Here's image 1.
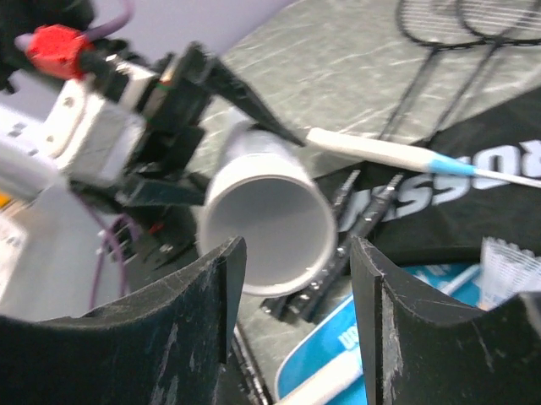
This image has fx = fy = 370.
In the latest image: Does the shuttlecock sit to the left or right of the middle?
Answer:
right
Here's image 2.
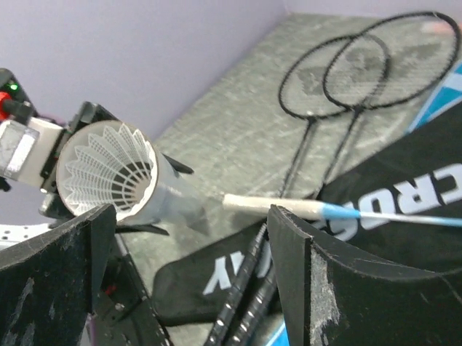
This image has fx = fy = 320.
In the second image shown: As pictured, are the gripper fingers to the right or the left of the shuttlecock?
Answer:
right
